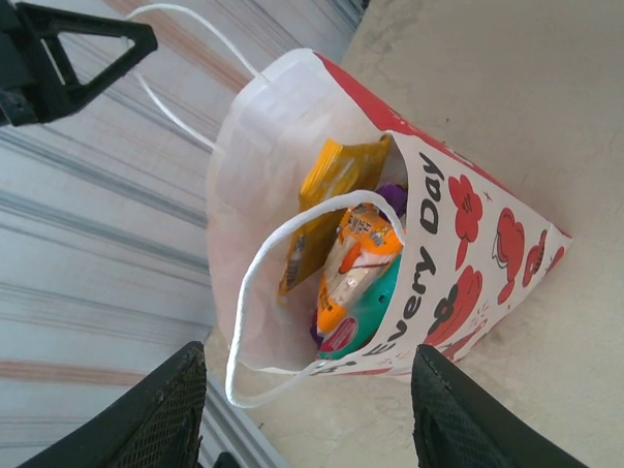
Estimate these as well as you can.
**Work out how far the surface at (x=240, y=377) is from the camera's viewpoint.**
59.7 cm

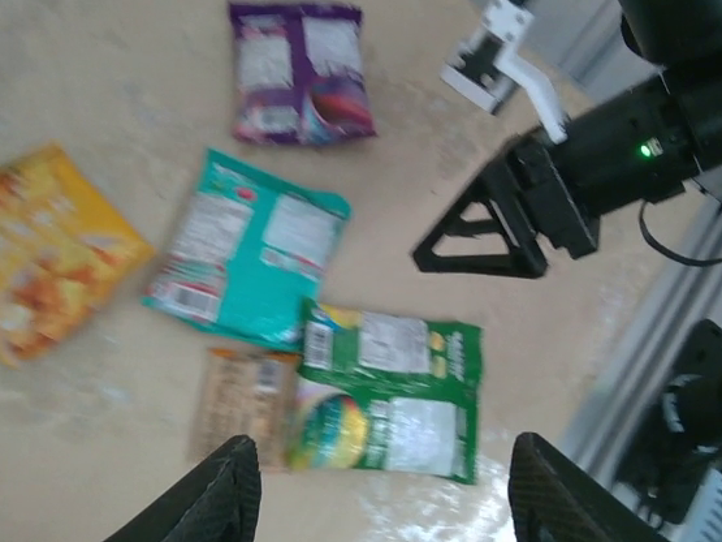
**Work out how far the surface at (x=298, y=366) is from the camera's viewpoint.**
38.8 cm

